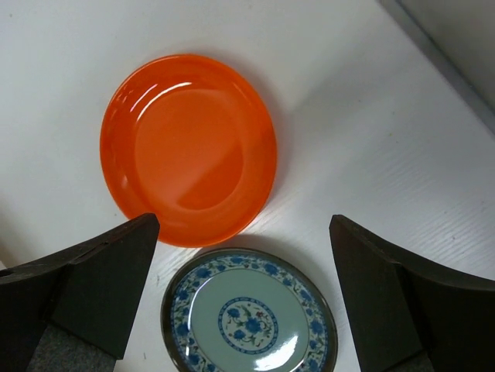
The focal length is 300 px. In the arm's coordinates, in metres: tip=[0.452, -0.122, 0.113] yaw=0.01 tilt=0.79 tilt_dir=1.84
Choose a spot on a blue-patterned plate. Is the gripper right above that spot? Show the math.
Blue-patterned plate: pixel (247, 314)
Where the gripper would land: (278, 194)
Error right in the picture ≈ -0.026 m
Error up in the picture ≈ -0.105 m
Picture right, in the arm's axes = (cos(yaw), sin(yaw)) = (cos(0.01), sin(0.01)) = (1.000, 0.010)
Picture up, in the arm's axes = (-sin(yaw), cos(yaw)) = (-0.010, 1.000)
Move = error right × picture right + error up × picture up = -0.026 × (1.000, 0.010) + (-0.105) × (-0.010, 1.000) = (-0.025, -0.105) m
Target = tip + move = (0.452, -0.122) + (-0.025, -0.105) = (0.427, -0.227) m
Length of the move = √((-0.025)² + (-0.105)²) = 0.108 m
Lined up (within 0.02 m)? 0.108 ≥ 0.02, so no
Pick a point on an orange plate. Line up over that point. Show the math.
Orange plate: pixel (190, 147)
Where the gripper would land: (278, 194)
Error right in the picture ≈ -0.071 m
Error up in the picture ≈ 0.037 m
Picture right, in the arm's axes = (cos(yaw), sin(yaw)) = (cos(0.01), sin(0.01)) = (1.000, 0.010)
Picture up, in the arm's axes = (-sin(yaw), cos(yaw)) = (-0.010, 1.000)
Move = error right × picture right + error up × picture up = -0.071 × (1.000, 0.010) + 0.037 × (-0.010, 1.000) = (-0.071, 0.036) m
Target = tip + move = (0.452, -0.122) + (-0.071, 0.036) = (0.381, -0.086) m
Length of the move = √((-0.071)² + 0.036²) = 0.080 m
Lined up before moving (within 0.02 m)? 0.080 ≥ 0.02, so no
